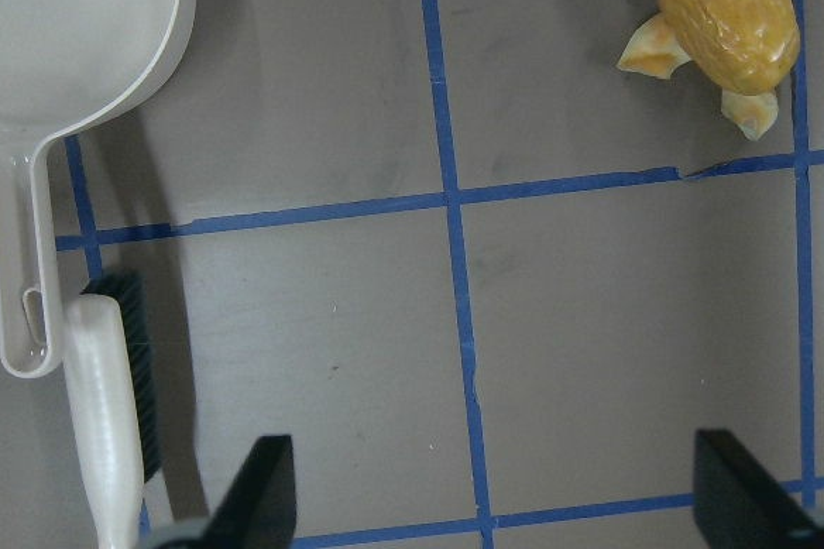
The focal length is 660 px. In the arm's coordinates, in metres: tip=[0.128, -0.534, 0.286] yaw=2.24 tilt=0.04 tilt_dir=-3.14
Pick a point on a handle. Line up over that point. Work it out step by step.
Handle: pixel (24, 260)
Spot straight below the gripper: (454, 268)
Gap right in the image ≈ -0.240 m
Gap up in the image ≈ 0.022 m
Image right, in the arm's axes = (cos(yaw), sin(yaw)) = (cos(2.24), sin(2.24)) = (-0.620, 0.784)
Image up, in the arm's axes = (-sin(yaw), cos(yaw)) = (-0.784, -0.620)
Move = gap right * image right + gap up * image up = -0.240 * (-0.620, 0.784) + 0.022 * (-0.784, -0.620) = (0.132, -0.202) m
Goal = tip + move = (0.128, -0.534) + (0.132, -0.202) = (0.260, -0.736) m
Distance to move = sqrt(0.132^2 + (-0.202)^2) = 0.241 m
Lined up before the move (within 0.02 m)? 0.241 >= 0.02, so no
